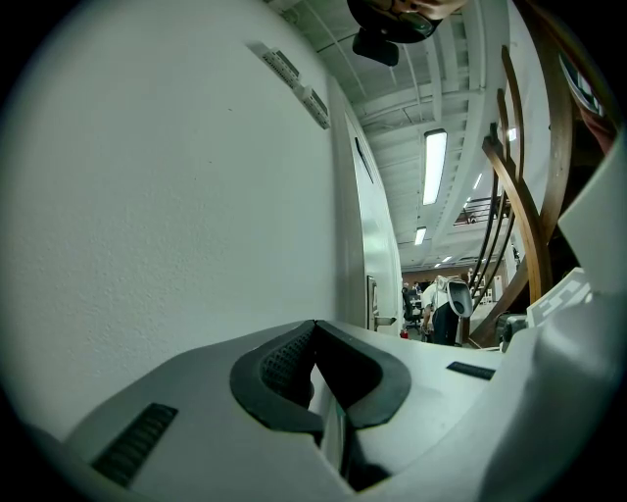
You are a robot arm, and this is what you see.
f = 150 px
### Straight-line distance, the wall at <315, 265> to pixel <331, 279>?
46 mm

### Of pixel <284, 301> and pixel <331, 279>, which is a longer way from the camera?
Pixel <331, 279> is the more distant one.

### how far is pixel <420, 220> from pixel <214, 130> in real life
Around 3761 mm, point to point.

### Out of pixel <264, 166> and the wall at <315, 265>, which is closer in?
It looks like pixel <264, 166> is nearer.

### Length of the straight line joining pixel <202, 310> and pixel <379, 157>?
Around 2059 mm, point to point.

